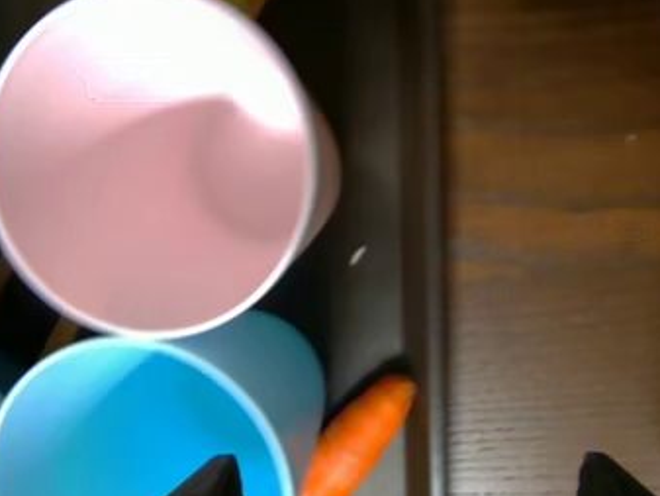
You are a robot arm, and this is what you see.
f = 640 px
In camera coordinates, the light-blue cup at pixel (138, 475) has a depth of 0.20 meters.
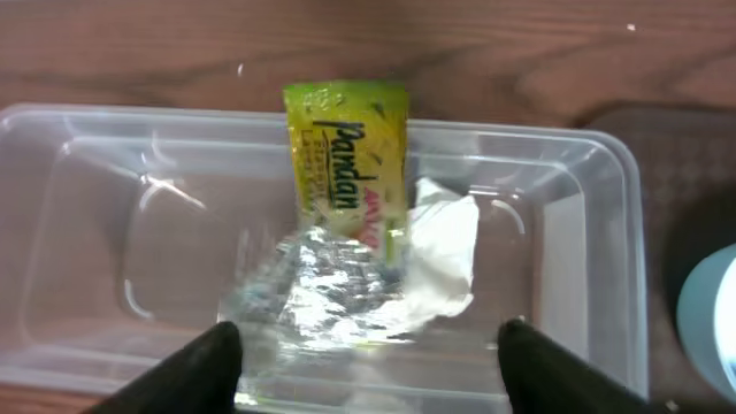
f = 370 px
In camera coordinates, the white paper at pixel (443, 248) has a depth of 0.24 meters.
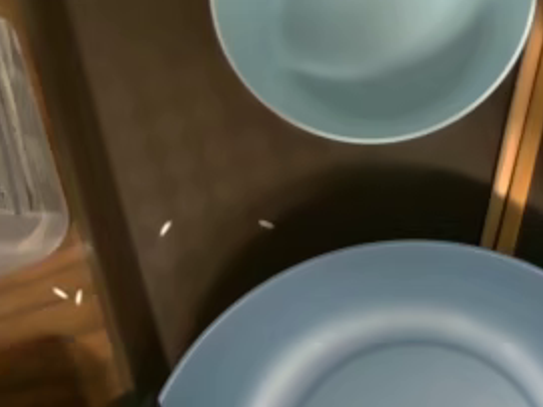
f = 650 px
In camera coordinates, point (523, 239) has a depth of 0.26 meters.
